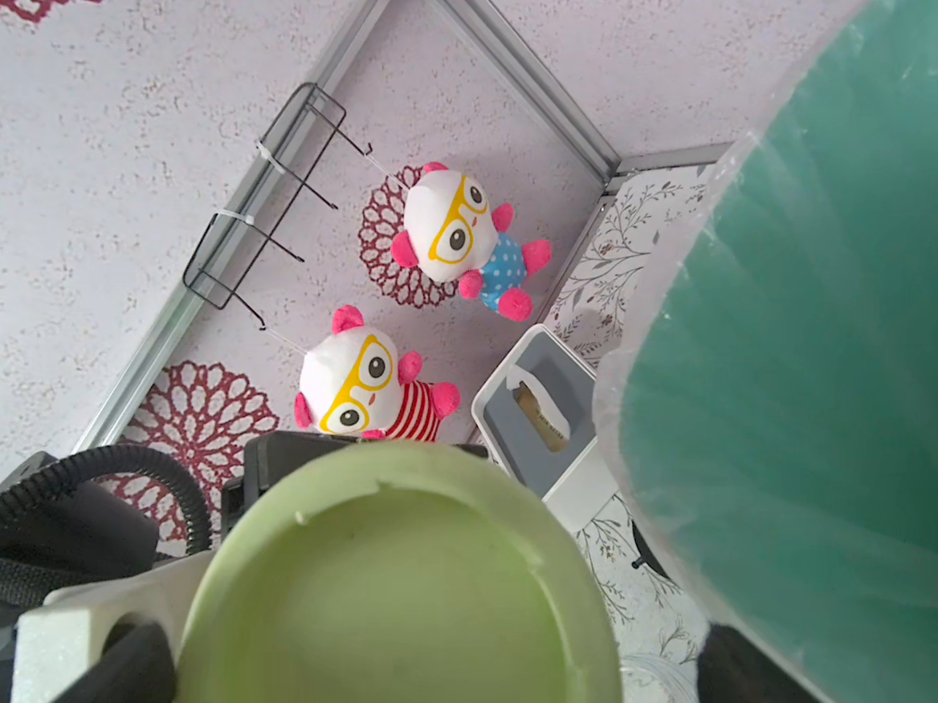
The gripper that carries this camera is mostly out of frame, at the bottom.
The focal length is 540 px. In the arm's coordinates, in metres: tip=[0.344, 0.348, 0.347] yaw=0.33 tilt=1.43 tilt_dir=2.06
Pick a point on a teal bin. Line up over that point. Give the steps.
Teal bin: at (911, 361)
Where the gripper would land: (440, 660)
Error right in the image: about 0.096 m
Error up in the image: about 0.126 m
Image right, in the arm's axes = (cos(yaw), sin(yaw)) = (cos(0.33), sin(0.33)) = (0.946, 0.324)
Image up, in the arm's axes = (-sin(yaw), cos(yaw)) = (-0.324, 0.946)
Move = error right * image right + error up * image up = 0.096 * (0.946, 0.324) + 0.126 * (-0.324, 0.946) = (0.050, 0.150) m
Goal = tip + move = (0.344, 0.348) + (0.050, 0.150) = (0.394, 0.498) m
Distance to move = sqrt(0.050^2 + 0.150^2) = 0.158 m
Lined up to begin with (within 0.02 m)? 0.158 >= 0.02, so no
